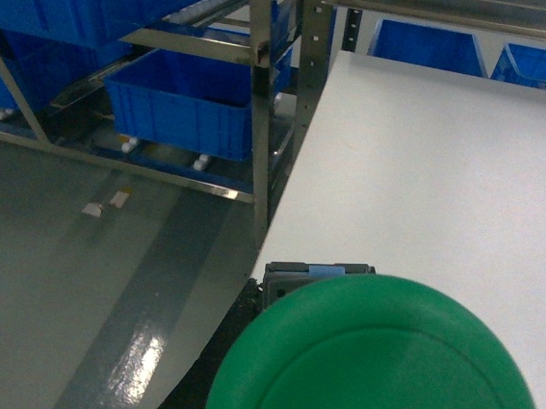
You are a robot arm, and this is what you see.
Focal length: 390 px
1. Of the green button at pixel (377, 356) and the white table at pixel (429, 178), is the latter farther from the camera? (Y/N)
Y.
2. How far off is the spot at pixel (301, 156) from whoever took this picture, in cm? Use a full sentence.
From the lens, the spot at pixel (301, 156) is about 43.2 cm away.
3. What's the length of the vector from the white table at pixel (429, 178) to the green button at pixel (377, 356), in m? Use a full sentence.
A string stretched from the white table at pixel (429, 178) to the green button at pixel (377, 356) would measure 0.382 m.
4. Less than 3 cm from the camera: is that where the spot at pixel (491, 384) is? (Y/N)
N.
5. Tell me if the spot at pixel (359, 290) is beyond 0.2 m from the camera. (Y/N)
N.
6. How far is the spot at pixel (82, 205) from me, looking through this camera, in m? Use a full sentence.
In camera coordinates, the spot at pixel (82, 205) has a depth of 1.335 m.
